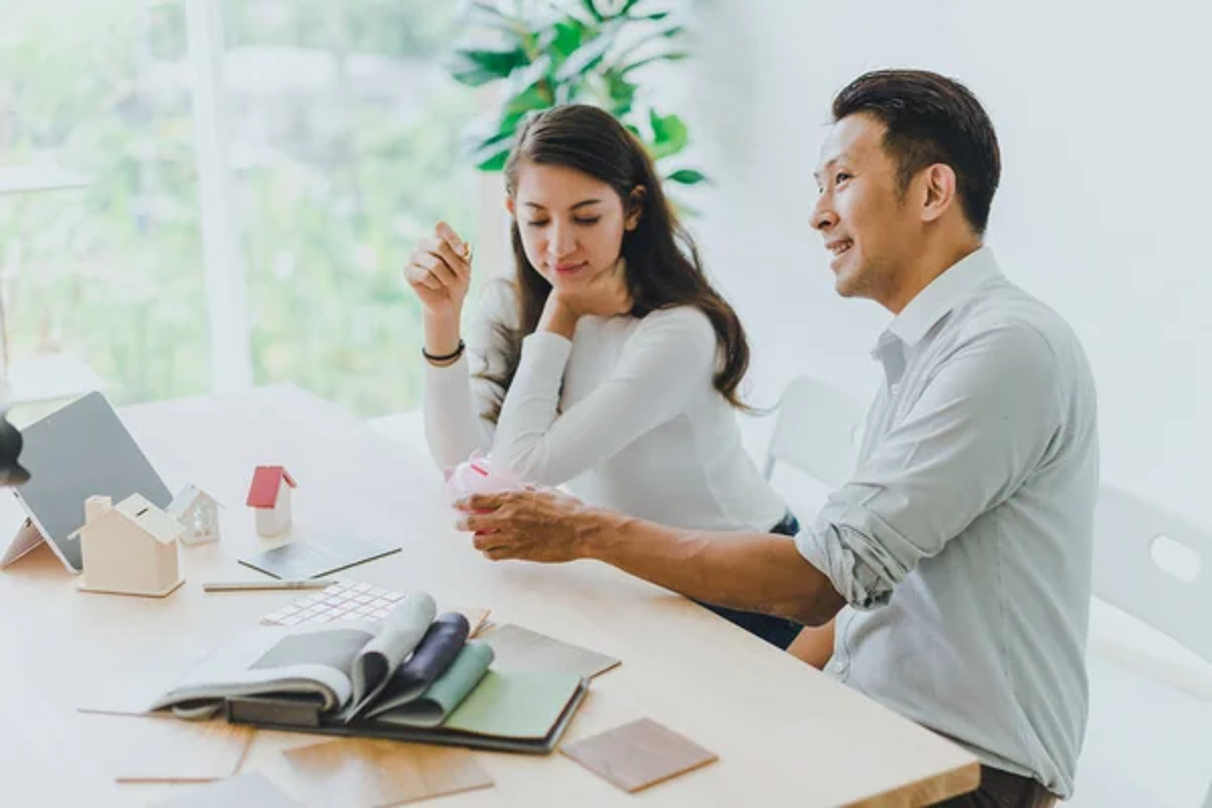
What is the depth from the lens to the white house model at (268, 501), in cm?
176.3
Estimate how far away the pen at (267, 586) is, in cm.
161.2
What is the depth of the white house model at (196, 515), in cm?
173.6
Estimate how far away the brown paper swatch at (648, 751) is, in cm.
124.3
